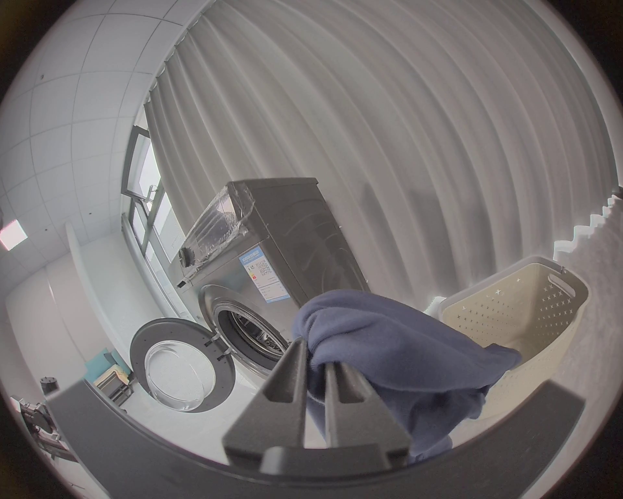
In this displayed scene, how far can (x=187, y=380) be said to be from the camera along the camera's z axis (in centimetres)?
43.7

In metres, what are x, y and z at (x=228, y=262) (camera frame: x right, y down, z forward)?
(-0.175, 0.029, 0.334)

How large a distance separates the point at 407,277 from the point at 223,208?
788 mm

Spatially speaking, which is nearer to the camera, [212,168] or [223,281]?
[223,281]

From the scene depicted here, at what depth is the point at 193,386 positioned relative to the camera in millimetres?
440

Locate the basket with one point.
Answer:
[518, 313]

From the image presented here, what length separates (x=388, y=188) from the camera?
2.165ft

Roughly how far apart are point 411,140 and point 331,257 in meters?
0.548

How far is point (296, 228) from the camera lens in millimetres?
379

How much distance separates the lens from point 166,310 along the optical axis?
2.694 m

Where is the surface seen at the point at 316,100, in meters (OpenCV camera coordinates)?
(0.022, -0.641, 0.583)

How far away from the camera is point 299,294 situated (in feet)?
1.011

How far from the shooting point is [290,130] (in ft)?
2.234

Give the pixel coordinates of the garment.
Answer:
(396,353)

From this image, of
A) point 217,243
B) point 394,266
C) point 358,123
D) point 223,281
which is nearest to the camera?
point 217,243

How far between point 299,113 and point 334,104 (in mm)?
183

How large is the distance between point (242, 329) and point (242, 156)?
88.4cm

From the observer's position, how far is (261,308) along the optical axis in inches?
13.83

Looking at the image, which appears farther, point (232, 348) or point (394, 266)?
point (394, 266)
